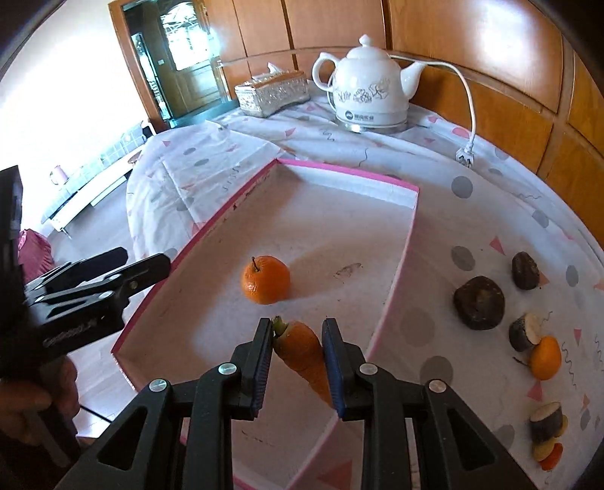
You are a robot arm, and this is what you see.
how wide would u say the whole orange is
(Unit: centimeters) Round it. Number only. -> 4
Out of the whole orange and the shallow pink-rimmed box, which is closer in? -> whole orange
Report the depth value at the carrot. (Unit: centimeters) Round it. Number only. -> 11
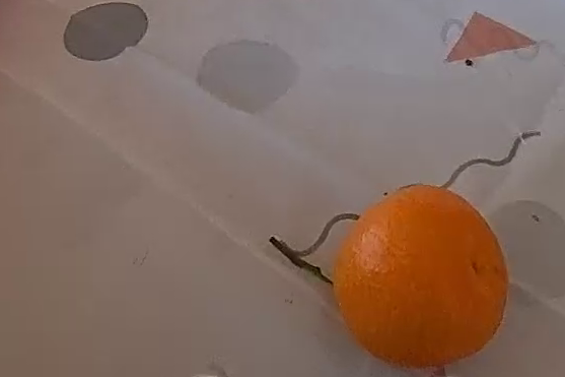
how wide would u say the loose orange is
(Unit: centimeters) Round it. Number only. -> 4
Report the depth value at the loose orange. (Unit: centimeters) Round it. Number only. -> 13
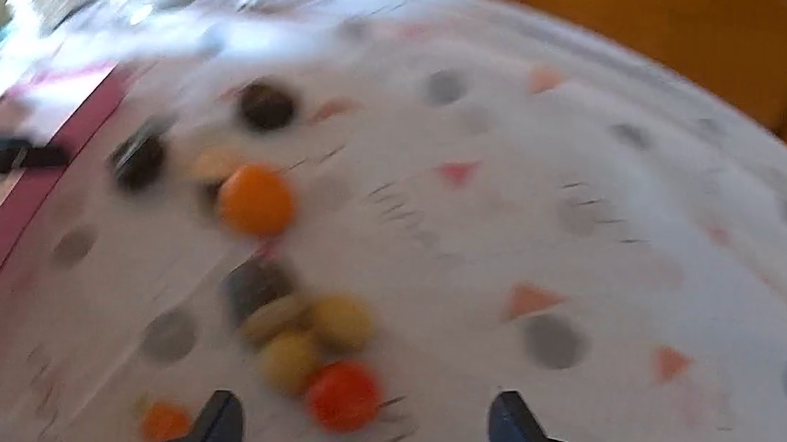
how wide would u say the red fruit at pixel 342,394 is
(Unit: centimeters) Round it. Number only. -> 3
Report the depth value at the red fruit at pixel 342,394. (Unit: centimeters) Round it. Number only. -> 17
